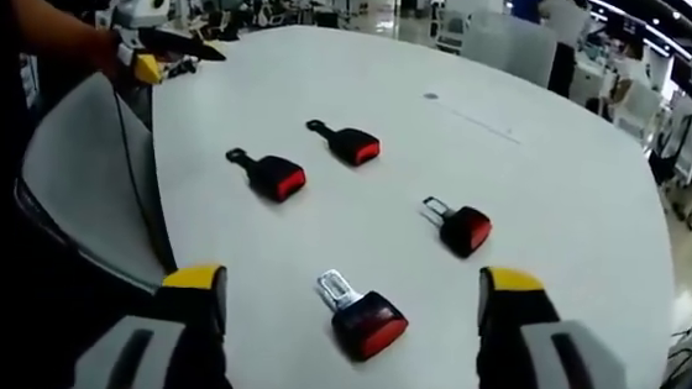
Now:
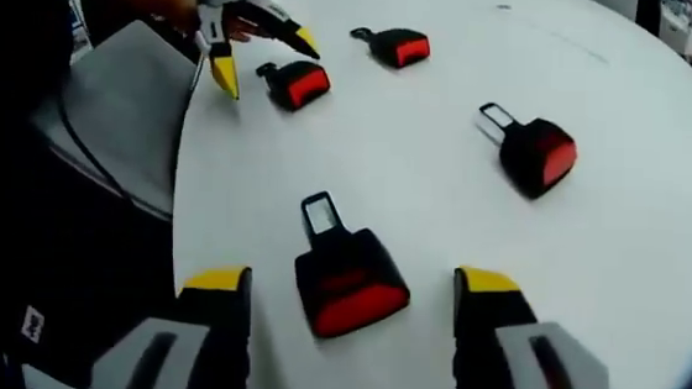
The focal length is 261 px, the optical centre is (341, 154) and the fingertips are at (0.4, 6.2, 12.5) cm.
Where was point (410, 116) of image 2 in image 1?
[373, 208]
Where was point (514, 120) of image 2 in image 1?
[448, 208]
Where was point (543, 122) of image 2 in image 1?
[468, 209]
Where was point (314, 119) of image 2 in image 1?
[297, 209]
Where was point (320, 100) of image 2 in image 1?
[299, 194]
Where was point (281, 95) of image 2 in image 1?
[265, 188]
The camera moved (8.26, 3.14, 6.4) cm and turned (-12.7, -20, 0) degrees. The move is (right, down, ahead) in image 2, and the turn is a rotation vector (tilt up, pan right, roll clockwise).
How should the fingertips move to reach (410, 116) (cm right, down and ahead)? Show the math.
In image 1: (373, 208)
Lens distortion: small
With the camera's turn undone = (373, 208) rotated by (12.7, 20, 0) degrees = (472, 151)
Parallax in x = 472 - 410 = 62 px
Pixels from centre = 472 - 341 = 131 px
Depth = (focal length * move right - pixels from centre * move ahead) / parallax = (261 * 8.26 - 131 * 6.4) / 62 = (2155.86 - 838.4) / 62 = 1317.46 / 62 = 21.2 cm
Right of the camera ≈ 5.8 cm
Down from the camera ≈ -3.2 cm
Offset = (right, down, depth) - fingertips = (5.8, -3.2, 21.2) - (0.4, 6.2, 12.5) = (5.4, -9.4, 8.7) cm
Between the fingers? no
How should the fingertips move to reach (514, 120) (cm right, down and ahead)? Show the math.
In image 1: (448, 208)
Lens distortion: too large to triangulate
Depth by eye ≈ 17.3 cm
Right of the camera ≈ 13.7 cm
Down from the camera ≈ -2.7 cm
Offset = (right, down, depth) - fingertips = (13.7, -2.7, 17.3) - (0.4, 6.2, 12.5) = (13.3, -8.9, 4.8) cm
Between the fingers? no
